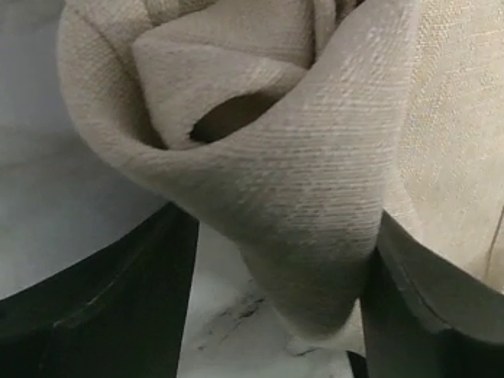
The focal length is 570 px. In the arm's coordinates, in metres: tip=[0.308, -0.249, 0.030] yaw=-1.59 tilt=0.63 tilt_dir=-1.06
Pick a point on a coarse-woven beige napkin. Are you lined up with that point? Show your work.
Coarse-woven beige napkin: at (301, 70)
Spot straight below the gripper: (273, 210)
Error right in the picture ≈ -0.008 m (measured in the arm's xy plane; from this camera angle, the point appears right of the landing spot)
Error up in the picture ≈ 0.053 m
Picture right, in the arm's axes = (cos(yaw), sin(yaw)) = (cos(-1.59), sin(-1.59)) = (-0.019, -1.000)
Picture up, in the arm's axes = (-sin(yaw), cos(yaw)) = (1.000, -0.019)
Move = error right · picture right + error up · picture up = -0.008 · (-0.019, -1.000) + 0.053 · (1.000, -0.019) = (0.053, 0.007) m
New position = tip + move = (0.308, -0.249) + (0.053, 0.007) = (0.361, -0.242) m
Distance to move = √(0.053² + 0.007²) = 0.053 m
Lined up (within 0.02 m)? 0.053 ≥ 0.02, so no
